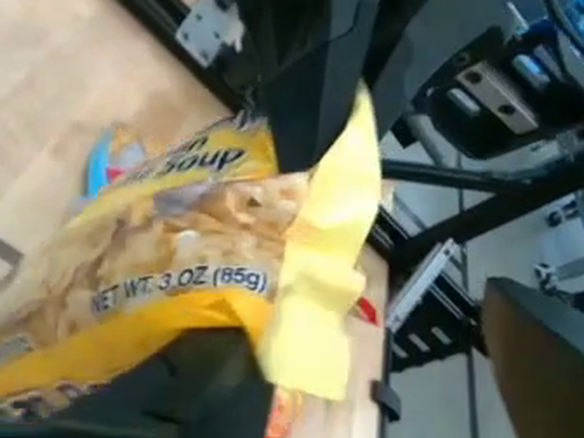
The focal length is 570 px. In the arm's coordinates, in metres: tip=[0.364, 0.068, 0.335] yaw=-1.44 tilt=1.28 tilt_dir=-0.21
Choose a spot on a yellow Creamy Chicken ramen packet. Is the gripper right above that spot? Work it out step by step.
Yellow Creamy Chicken ramen packet: pixel (212, 244)
Going straight down, the gripper lands: left of the image
Error right in the image ≈ -0.030 m (measured in the arm's xy plane; from this camera angle, the point appears right of the landing spot)
Error up in the image ≈ 0.001 m
Image right, in the arm's axes = (cos(yaw), sin(yaw)) = (cos(-1.44), sin(-1.44)) = (0.130, -0.991)
Image up, in the arm's axes = (-sin(yaw), cos(yaw)) = (0.991, 0.130)
Move = error right · image right + error up · image up = -0.030 · (0.130, -0.991) + 0.001 · (0.991, 0.130) = (-0.003, 0.030) m
Target = tip + move = (0.364, 0.068) + (-0.003, 0.030) = (0.361, 0.098) m
Length of the move = √((-0.003)² + 0.030²) = 0.030 m
Lined up (within 0.02 m)? 0.030 ≥ 0.02, so no
